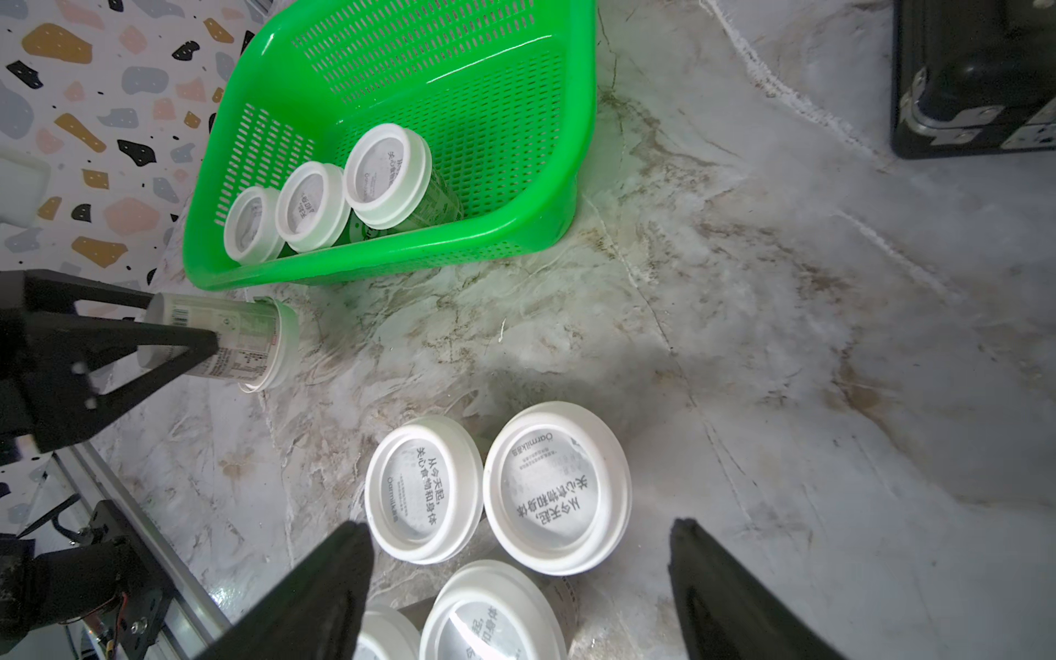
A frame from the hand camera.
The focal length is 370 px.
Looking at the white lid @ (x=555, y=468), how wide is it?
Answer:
Approx. 6.9 cm.
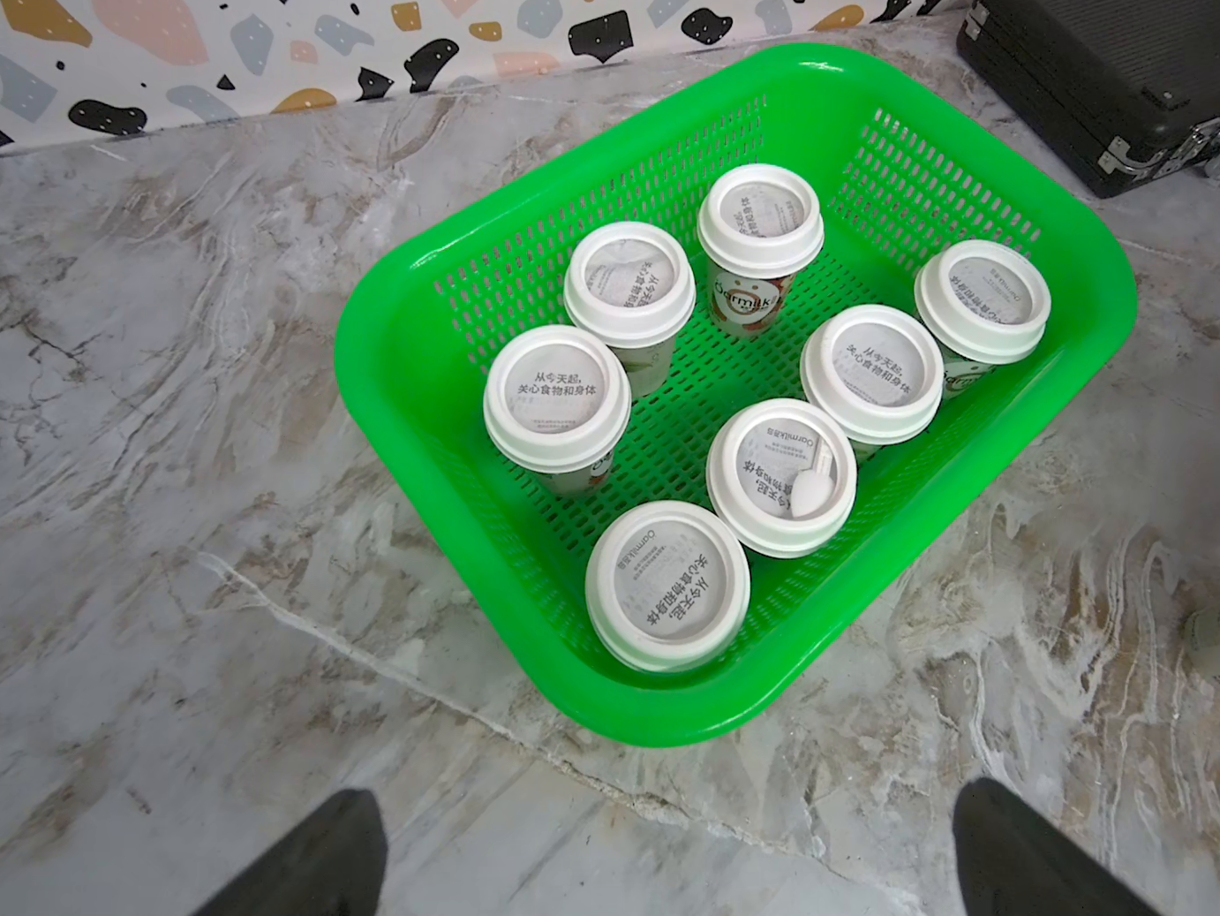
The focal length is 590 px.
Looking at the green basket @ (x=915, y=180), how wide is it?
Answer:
Approx. 26.5 cm.
